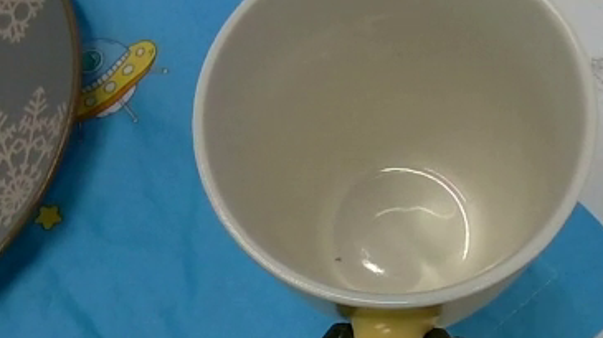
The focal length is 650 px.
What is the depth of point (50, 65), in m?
0.281
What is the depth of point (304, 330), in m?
0.262
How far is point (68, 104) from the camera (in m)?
0.270
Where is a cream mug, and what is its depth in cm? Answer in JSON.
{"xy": [395, 126], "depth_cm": 17.4}
